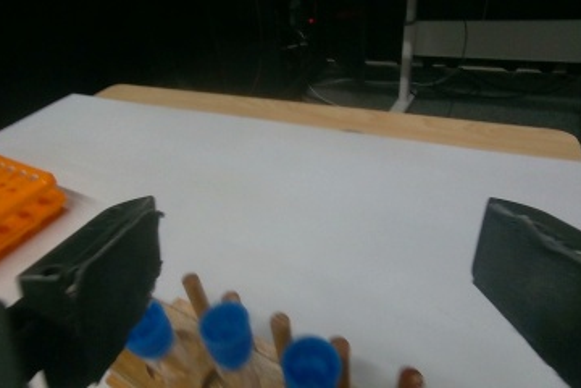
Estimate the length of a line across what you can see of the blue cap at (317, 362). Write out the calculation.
True size: about 1.7 cm
Edges: (281, 362), (339, 362)
Size in pixels = 339 - 281 = 58 px
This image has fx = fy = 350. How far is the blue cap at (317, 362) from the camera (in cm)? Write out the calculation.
Distance = focal length * true size / size in pixels = 350 * 1.7 / 58 = 10.3 cm
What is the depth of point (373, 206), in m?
0.324
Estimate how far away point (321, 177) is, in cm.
36.9
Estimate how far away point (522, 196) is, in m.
0.307
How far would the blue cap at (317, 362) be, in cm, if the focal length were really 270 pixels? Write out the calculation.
Distance = focal length * true size / size in pixels = 270 * 1.7 / 58 = 7.9 cm
